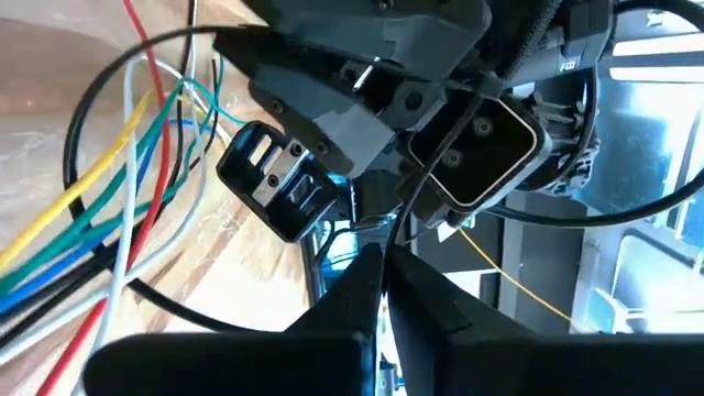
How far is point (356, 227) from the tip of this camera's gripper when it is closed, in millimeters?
463

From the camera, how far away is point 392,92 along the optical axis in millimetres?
143

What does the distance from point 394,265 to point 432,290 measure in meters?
0.02

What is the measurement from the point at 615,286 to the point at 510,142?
361.0 cm

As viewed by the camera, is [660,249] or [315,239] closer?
[315,239]

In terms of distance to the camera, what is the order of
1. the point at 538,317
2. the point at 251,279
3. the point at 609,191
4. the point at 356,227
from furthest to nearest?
the point at 538,317, the point at 609,191, the point at 356,227, the point at 251,279

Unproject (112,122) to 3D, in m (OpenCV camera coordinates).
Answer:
(-0.100, -0.032, 0.148)

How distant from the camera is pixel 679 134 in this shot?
7.533ft

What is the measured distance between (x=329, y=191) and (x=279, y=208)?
0.086 feet

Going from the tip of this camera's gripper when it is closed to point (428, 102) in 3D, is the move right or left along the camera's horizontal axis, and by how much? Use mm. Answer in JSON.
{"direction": "right", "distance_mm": 20}

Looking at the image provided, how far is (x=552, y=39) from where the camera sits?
0.586 feet

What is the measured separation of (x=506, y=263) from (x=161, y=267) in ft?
12.31

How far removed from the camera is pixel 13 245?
95mm

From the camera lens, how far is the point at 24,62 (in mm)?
109

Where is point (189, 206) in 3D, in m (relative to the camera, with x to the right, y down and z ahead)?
(-0.096, 0.004, 0.209)

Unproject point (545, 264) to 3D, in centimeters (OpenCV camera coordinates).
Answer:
(189.3, 64.4, 347.4)

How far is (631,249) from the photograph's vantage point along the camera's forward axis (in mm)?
2823

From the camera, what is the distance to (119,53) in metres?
0.15

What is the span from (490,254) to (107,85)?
146.49 inches

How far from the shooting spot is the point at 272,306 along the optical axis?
0.37 m

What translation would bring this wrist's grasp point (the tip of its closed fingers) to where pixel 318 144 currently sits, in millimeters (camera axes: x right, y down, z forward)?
(-24, -40, 31)

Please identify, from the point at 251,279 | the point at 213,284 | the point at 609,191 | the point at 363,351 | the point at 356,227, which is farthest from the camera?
the point at 609,191

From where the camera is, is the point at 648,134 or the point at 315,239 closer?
the point at 315,239

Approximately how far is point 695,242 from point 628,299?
28.79 inches

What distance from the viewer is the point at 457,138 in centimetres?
16.0

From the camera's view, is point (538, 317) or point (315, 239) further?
point (538, 317)

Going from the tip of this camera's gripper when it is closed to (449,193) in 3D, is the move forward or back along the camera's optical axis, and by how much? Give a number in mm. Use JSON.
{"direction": "forward", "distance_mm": 51}
